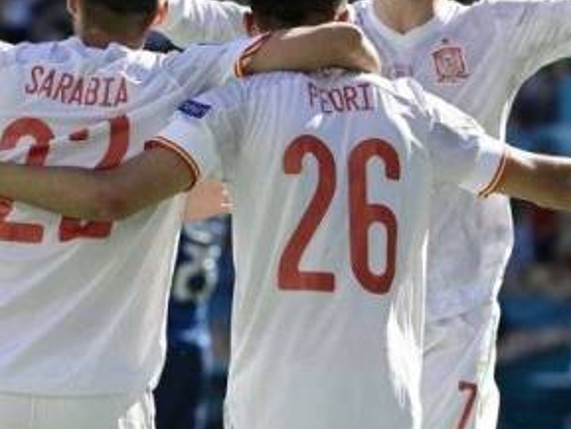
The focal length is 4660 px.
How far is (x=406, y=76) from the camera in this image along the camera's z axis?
13203 millimetres

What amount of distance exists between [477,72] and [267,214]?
3.24 meters

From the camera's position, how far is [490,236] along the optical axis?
1320 centimetres

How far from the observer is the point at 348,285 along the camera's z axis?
10.1 m

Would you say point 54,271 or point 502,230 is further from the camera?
point 502,230

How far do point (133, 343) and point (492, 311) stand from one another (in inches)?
116

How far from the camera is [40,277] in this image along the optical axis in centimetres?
1033

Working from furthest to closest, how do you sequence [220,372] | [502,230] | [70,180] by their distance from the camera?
1. [220,372]
2. [502,230]
3. [70,180]

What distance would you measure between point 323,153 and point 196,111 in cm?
29

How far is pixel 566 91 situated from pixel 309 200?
99.4 ft

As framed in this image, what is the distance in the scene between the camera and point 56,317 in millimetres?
10344

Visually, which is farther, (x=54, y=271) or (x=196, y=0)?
(x=196, y=0)

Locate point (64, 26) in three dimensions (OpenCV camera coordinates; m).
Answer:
(-2.00, -1.70, 42.15)

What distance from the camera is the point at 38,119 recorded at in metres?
10.3

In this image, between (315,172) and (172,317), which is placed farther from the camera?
(172,317)

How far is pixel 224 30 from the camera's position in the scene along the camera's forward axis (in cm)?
1349

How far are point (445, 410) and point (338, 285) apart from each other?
2.94 metres

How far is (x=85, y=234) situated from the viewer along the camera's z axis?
1026 centimetres

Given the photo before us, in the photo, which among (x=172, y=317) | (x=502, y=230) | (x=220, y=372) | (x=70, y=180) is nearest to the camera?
(x=70, y=180)

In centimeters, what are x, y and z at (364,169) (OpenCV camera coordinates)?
(17, -10, 1013)

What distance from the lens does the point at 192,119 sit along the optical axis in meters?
9.97

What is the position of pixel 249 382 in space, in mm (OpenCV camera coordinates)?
(-78, 369, 10240)

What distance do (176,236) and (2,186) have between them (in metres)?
0.69
